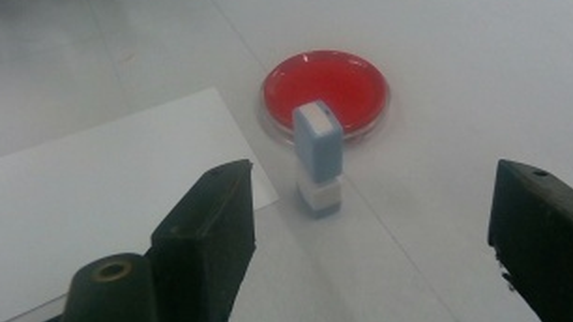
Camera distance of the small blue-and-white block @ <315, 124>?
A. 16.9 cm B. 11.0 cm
A. 16.9 cm

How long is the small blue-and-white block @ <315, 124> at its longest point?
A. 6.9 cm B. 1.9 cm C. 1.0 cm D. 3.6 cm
D. 3.6 cm

